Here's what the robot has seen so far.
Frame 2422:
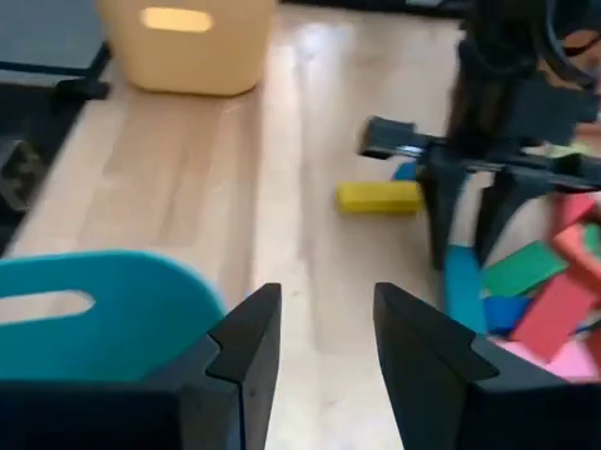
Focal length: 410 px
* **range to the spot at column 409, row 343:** 8 cm
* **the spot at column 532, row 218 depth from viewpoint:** 38 cm
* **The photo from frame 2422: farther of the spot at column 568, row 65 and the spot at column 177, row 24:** the spot at column 177, row 24
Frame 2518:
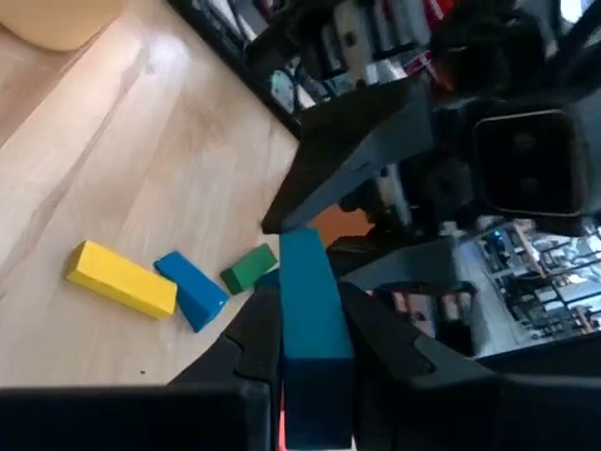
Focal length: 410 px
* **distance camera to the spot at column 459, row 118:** 19 cm
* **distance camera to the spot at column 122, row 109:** 35 cm
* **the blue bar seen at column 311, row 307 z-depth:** 9 cm
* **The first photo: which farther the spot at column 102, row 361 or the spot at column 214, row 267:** the spot at column 214, row 267
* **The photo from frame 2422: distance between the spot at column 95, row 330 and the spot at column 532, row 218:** 37 cm
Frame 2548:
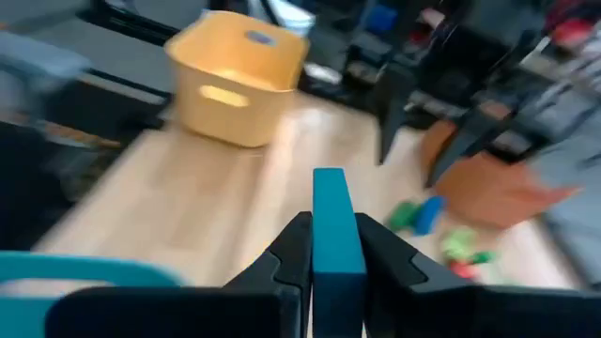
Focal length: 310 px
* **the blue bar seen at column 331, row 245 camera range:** 9 cm
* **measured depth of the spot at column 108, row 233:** 32 cm
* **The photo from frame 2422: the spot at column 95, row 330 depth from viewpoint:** 20 cm
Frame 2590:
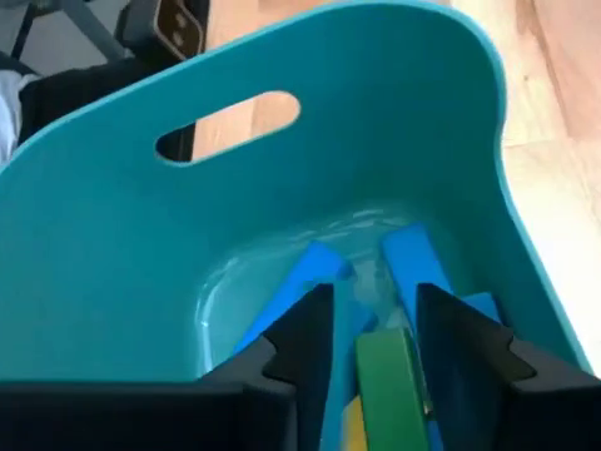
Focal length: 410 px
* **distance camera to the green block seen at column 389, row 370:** 16 cm
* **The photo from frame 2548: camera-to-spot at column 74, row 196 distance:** 32 cm
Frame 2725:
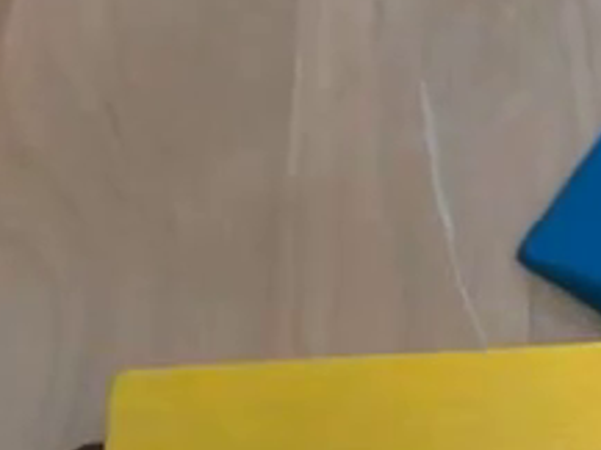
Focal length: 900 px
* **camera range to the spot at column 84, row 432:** 11 cm
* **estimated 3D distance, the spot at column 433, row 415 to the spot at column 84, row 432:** 5 cm
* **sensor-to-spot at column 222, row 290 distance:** 12 cm
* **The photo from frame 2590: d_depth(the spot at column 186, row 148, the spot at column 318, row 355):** 22 cm
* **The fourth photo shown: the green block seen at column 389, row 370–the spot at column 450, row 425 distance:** 9 cm
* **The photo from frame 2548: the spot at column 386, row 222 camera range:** 46 cm
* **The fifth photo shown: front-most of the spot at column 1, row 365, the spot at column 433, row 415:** the spot at column 433, row 415
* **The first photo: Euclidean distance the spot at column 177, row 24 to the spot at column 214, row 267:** 24 cm
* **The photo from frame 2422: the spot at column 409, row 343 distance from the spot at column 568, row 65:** 24 cm
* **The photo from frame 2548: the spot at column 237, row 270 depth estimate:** 33 cm
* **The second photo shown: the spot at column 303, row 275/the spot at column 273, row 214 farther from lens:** the spot at column 273, row 214
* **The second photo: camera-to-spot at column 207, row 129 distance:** 46 cm
